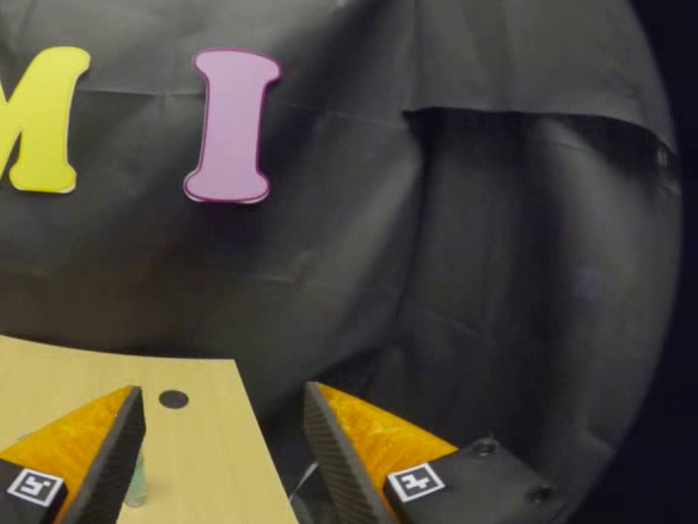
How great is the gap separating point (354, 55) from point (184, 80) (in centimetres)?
39.9

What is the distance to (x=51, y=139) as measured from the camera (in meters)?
0.562

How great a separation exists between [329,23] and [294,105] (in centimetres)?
25.0

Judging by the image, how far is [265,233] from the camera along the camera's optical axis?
811 mm

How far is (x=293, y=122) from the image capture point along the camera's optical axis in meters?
0.770

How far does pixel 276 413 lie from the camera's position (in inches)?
37.84

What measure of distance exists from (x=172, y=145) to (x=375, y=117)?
467 mm

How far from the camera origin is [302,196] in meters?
0.828

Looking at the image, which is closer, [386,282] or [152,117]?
[152,117]

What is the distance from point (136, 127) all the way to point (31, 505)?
2.526 ft

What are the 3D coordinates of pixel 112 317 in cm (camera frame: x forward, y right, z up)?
(71.1, -48.7, -13.9)

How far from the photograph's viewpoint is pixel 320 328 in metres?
0.933

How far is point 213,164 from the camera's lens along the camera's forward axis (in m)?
0.713

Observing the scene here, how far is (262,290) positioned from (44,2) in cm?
88.5

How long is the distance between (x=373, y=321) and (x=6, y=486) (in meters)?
0.962

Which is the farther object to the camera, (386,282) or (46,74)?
(386,282)

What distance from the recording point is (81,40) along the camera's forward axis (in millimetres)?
528

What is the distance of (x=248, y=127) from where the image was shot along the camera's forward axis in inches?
28.57

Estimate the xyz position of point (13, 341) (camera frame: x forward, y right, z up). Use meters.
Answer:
(0.623, -0.726, -0.219)

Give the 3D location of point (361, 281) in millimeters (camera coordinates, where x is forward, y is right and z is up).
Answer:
(946, 32, -52)
